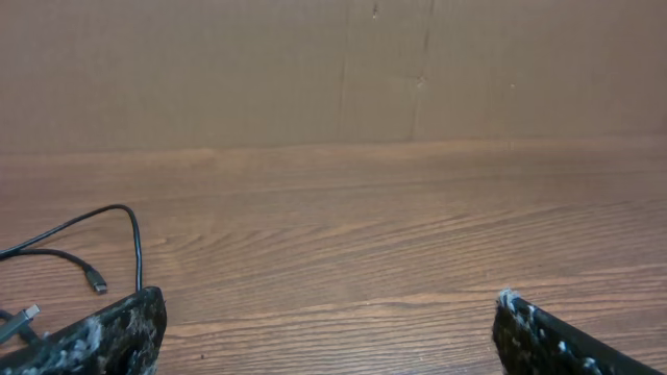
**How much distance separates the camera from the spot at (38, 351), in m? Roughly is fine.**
0.06 m

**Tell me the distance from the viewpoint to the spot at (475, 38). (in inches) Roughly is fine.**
24 in

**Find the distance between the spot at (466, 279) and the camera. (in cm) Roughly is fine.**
34 cm

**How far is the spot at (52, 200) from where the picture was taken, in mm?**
433 mm

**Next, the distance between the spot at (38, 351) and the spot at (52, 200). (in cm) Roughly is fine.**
49 cm

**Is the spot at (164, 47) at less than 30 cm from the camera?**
no

